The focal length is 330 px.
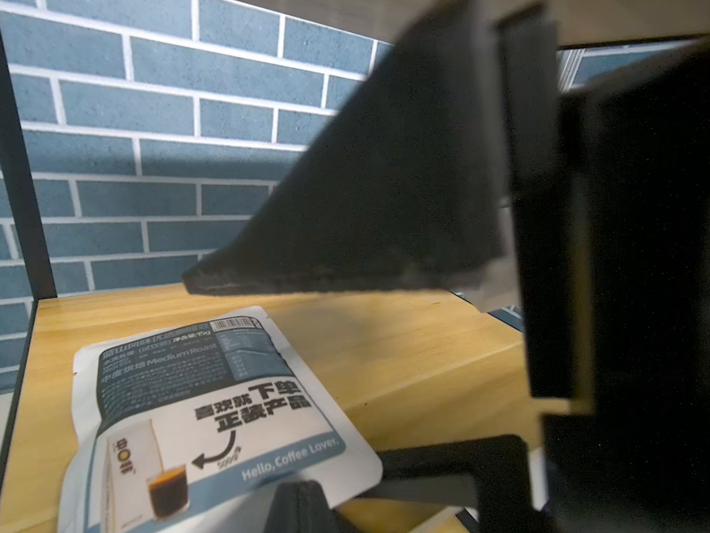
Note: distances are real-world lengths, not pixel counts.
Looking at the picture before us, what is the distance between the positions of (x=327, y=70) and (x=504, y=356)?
36.9 centimetres

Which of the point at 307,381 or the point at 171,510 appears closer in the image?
the point at 171,510

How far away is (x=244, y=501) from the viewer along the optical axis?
92 mm

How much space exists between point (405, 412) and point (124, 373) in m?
0.13

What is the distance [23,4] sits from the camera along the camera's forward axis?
0.25 metres

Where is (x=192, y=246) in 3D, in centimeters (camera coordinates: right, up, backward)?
(-20.4, 2.3, -39.2)

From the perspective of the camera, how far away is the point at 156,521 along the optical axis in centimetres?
8.0

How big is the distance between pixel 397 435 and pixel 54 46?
390 millimetres

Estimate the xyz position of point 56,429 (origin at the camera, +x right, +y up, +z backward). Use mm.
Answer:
(-111, -57, -104)

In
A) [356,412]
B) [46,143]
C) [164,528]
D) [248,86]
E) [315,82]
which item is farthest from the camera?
[315,82]

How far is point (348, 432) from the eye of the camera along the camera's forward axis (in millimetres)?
122

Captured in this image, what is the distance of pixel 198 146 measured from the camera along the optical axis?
0.36 metres

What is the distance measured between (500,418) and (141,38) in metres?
0.40

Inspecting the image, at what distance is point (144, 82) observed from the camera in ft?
1.03

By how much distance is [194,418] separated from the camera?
11.2cm

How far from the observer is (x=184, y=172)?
361 mm

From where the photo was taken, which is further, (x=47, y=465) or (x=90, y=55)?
(x=90, y=55)

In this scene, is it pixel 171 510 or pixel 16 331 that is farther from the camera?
pixel 16 331

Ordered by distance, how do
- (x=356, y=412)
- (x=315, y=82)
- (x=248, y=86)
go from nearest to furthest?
1. (x=356, y=412)
2. (x=248, y=86)
3. (x=315, y=82)

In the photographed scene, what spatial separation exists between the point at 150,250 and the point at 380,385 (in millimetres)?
326

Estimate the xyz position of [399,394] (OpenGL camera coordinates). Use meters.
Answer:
(0.021, -0.060, -0.169)

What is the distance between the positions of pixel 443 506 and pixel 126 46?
1.330ft

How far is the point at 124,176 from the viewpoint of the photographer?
1.062ft
